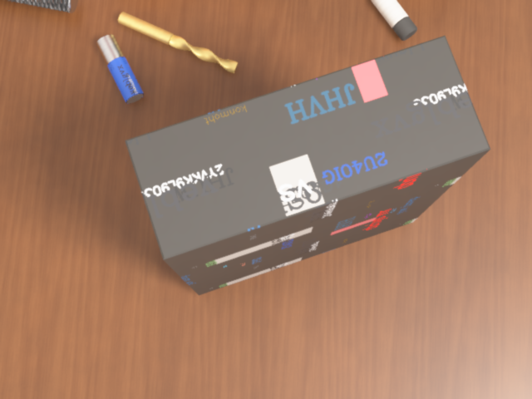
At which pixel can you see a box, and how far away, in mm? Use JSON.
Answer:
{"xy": [307, 165], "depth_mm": 397}

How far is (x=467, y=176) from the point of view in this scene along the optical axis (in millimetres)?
616

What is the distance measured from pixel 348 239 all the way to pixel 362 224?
58 millimetres

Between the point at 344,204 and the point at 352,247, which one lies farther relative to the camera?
the point at 352,247

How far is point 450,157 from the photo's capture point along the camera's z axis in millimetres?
397

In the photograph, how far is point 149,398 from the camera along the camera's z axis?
0.588 m

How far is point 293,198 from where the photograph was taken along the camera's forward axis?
39.4cm

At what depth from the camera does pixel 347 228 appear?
1.671 ft

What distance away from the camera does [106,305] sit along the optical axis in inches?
23.59

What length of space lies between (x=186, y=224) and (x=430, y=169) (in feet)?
0.375

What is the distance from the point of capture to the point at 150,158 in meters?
0.397

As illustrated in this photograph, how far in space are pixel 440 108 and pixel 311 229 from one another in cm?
9.9

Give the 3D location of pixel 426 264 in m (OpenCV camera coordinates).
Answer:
(0.112, 0.046, 0.605)

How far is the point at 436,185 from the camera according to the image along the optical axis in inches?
18.12

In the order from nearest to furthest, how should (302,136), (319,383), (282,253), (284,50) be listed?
(302,136)
(282,253)
(319,383)
(284,50)

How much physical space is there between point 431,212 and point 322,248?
0.091m

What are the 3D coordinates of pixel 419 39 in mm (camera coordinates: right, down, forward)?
(113, -118, 635)

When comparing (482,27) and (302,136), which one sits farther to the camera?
(482,27)
